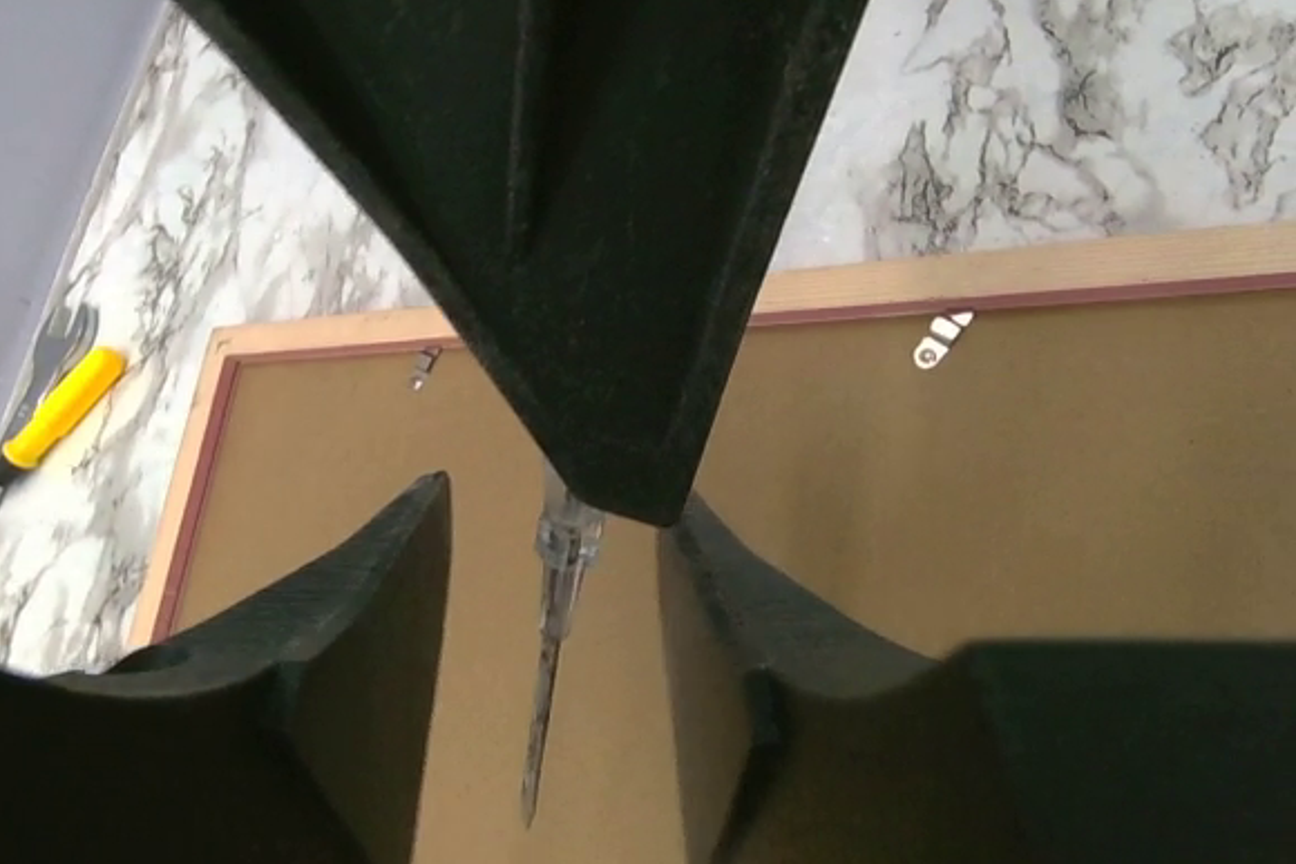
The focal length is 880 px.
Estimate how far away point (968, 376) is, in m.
0.261
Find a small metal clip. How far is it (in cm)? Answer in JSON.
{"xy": [946, 327], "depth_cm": 26.7}
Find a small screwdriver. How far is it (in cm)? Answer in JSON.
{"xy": [573, 528], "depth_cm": 11.4}
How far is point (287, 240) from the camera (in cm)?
44.9
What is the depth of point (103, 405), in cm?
47.6
